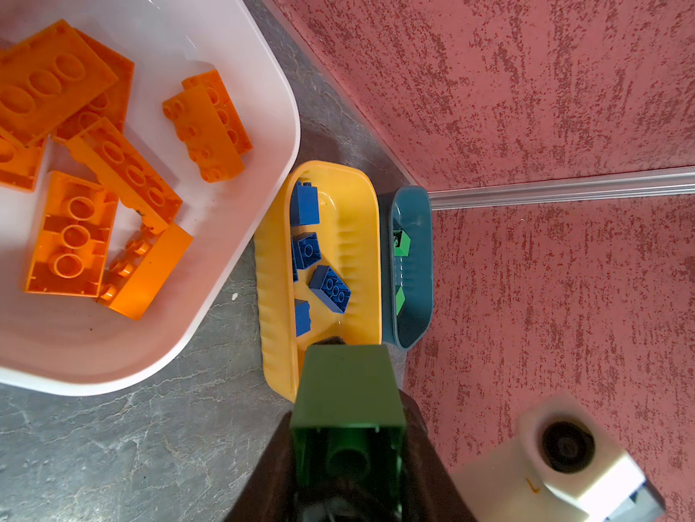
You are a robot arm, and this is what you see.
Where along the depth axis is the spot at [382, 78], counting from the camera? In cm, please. 41.0 centimetres.
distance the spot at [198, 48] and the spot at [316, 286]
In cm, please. 23.9 centimetres.
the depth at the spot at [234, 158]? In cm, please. 24.3 centimetres.
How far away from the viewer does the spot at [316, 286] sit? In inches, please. 14.0 inches.
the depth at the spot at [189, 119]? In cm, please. 22.0 centimetres.
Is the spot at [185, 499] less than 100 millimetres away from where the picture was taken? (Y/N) N.
